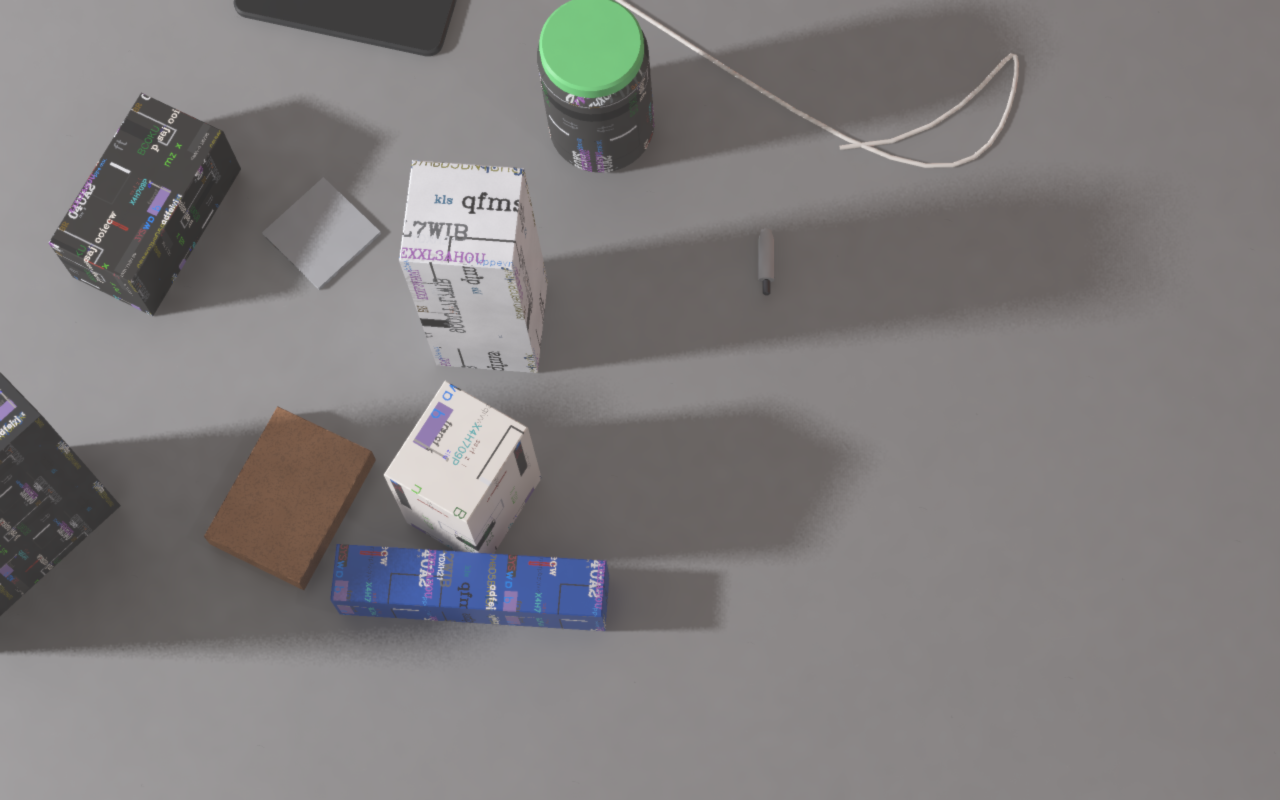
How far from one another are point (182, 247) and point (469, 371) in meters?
0.225

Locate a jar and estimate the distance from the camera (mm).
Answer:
[596, 84], 1703 mm

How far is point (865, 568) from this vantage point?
1.738 m

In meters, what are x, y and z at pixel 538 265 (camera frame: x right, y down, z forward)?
(-0.070, -0.093, 1.742)

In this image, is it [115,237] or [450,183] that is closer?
[450,183]

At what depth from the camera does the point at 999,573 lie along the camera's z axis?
1.733 meters

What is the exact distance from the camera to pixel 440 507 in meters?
1.637

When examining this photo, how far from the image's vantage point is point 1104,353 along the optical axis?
177.9cm

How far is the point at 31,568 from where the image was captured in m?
1.731

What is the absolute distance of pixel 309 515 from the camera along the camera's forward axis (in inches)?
68.52

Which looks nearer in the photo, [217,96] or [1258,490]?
[1258,490]

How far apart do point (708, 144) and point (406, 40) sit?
9.34 inches

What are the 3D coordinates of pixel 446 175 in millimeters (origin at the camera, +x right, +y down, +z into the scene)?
(-124, -143, 1614)

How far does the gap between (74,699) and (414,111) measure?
0.488m

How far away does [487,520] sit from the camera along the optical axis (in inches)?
66.22

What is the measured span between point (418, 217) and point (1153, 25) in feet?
1.954

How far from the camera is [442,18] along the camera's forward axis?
73.60 inches

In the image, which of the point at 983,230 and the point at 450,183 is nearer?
the point at 450,183
